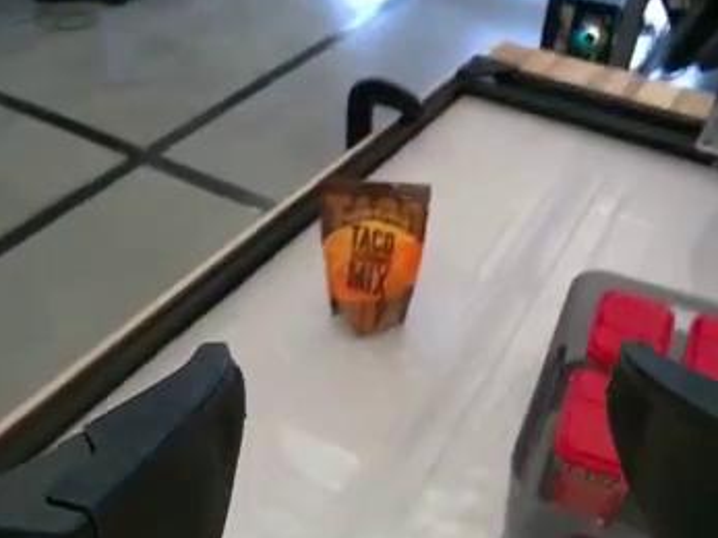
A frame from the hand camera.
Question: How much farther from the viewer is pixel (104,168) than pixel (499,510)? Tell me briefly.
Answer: Approximately 196.9 centimeters.

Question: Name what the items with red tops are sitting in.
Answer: A grey tray

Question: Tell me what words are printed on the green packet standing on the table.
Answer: The packet is brown and orange rather than green, and it reads "TACO MIX".

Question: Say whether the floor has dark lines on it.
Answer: Yes, it does

